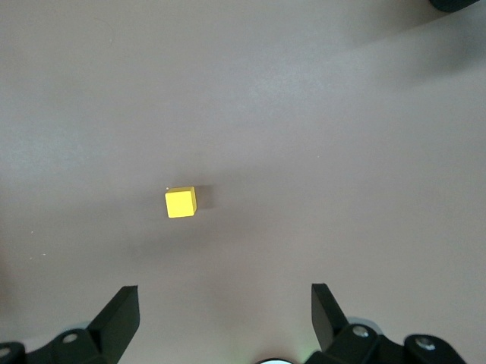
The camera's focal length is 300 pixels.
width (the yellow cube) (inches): 2.2
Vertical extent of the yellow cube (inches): 2.0
